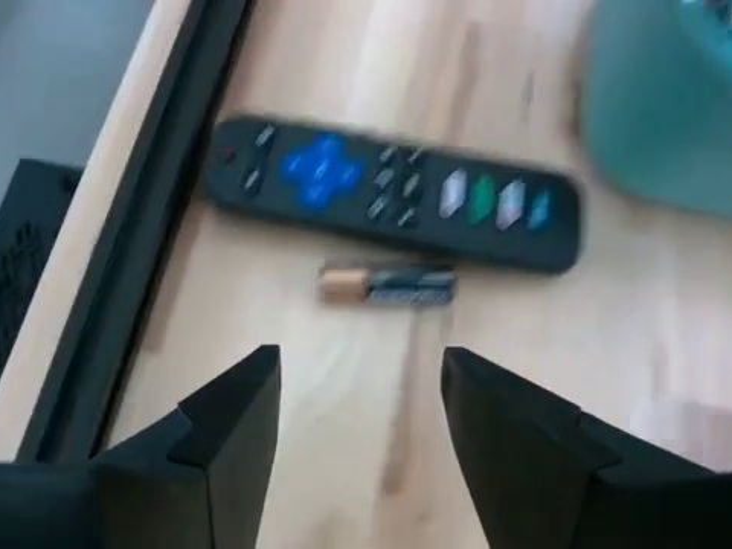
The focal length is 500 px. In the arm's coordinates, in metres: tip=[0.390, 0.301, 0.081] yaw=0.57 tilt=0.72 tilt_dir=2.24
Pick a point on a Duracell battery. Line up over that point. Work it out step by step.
Duracell battery: pixel (412, 284)
Where the gripper would land: (363, 403)
Gap right in the picture: about 0.018 m
Gap up in the picture: about 0.039 m
Picture right, in the arm's axes = (cos(yaw), sin(yaw)) = (cos(0.57), sin(0.57)) = (0.842, 0.540)
Picture up, in the arm's axes = (-sin(yaw), cos(yaw)) = (-0.540, 0.842)
Move = gap right * picture right + gap up * picture up = 0.018 * (0.842, 0.540) + 0.039 * (-0.540, 0.842) = (-0.006, 0.043) m
Target = tip + move = (0.390, 0.301) + (-0.006, 0.043) = (0.384, 0.344) m
Distance to move = sqrt((-0.006)^2 + 0.043^2) = 0.043 m
Lined up to begin with (within 0.02 m)? 0.043 >= 0.02, so no
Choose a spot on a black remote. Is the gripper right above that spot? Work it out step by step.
Black remote: pixel (395, 192)
Where the gripper would land: (363, 403)
Gap right in the picture: about 0.013 m
Gap up in the picture: about 0.070 m
Picture right, in the arm's axes = (cos(yaw), sin(yaw)) = (cos(0.57), sin(0.57)) = (0.842, 0.540)
Picture up, in the arm's axes = (-sin(yaw), cos(yaw)) = (-0.540, 0.842)
Move = gap right * picture right + gap up * picture up = 0.013 * (0.842, 0.540) + 0.070 * (-0.540, 0.842) = (-0.027, 0.066) m
Target = tip + move = (0.390, 0.301) + (-0.027, 0.066) = (0.363, 0.367) m
Distance to move = sqrt((-0.027)^2 + 0.066^2) = 0.071 m
Lined up (within 0.02 m)? 0.071 >= 0.02, so no
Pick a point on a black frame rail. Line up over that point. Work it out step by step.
Black frame rail: pixel (124, 272)
Where the gripper would land: (363, 403)
Gap right in the picture: about -0.080 m
Gap up in the picture: about 0.040 m
Picture right, in the arm's axes = (cos(yaw), sin(yaw)) = (cos(0.57), sin(0.57)) = (0.842, 0.540)
Picture up, in the arm's axes = (-sin(yaw), cos(yaw)) = (-0.540, 0.842)
Move = gap right * picture right + gap up * picture up = -0.080 * (0.842, 0.540) + 0.040 * (-0.540, 0.842) = (-0.089, -0.010) m
Target = tip + move = (0.390, 0.301) + (-0.089, -0.010) = (0.301, 0.291) m
Distance to move = sqrt((-0.089)^2 + (-0.010)^2) = 0.090 m
Lined up to begin with (within 0.02 m)? 0.090 >= 0.02, so no
